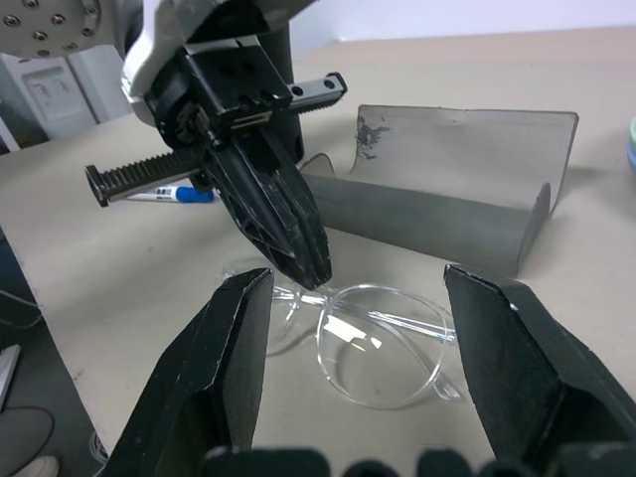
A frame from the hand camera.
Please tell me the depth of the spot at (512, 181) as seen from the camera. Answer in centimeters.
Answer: 24.1
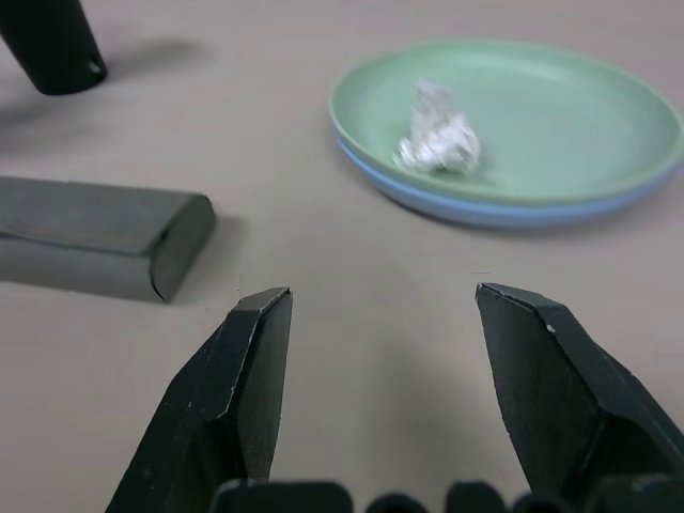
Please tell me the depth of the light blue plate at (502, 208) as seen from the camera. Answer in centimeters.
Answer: 18.7
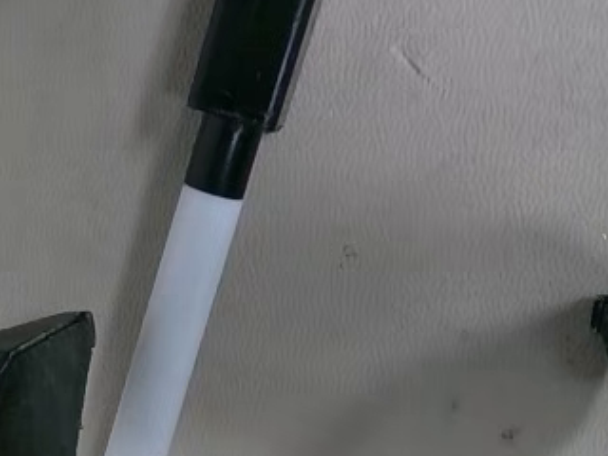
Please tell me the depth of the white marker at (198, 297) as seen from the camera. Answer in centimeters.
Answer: 10.5
